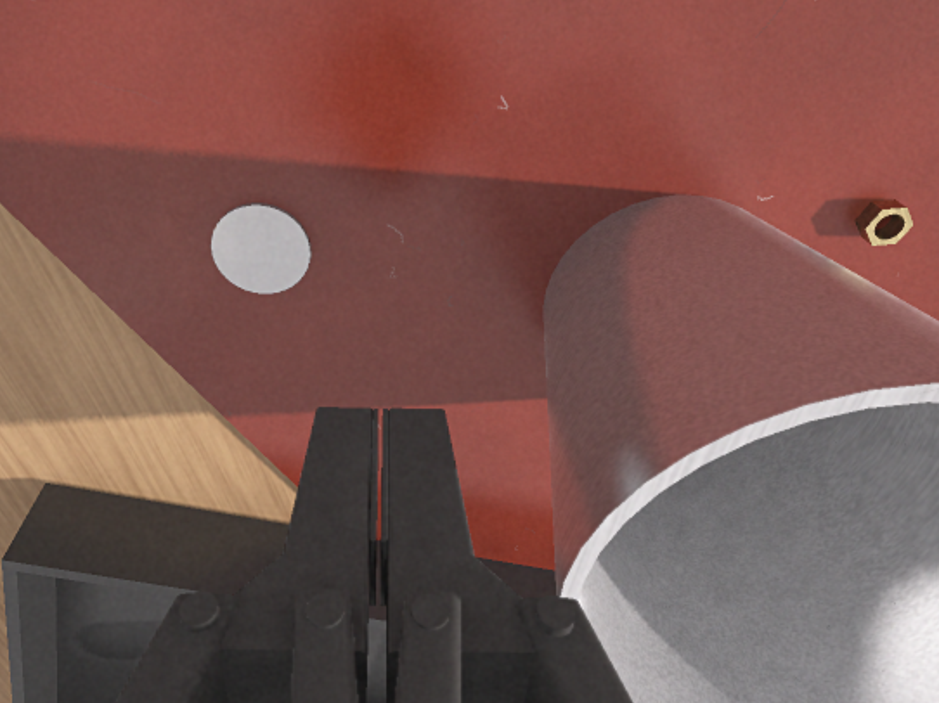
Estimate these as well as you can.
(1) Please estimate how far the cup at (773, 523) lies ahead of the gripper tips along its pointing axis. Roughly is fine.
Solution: 2 centimetres
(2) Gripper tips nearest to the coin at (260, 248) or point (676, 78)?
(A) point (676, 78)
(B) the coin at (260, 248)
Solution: B
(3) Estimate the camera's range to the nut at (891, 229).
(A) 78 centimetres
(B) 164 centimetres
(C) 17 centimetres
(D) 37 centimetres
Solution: C
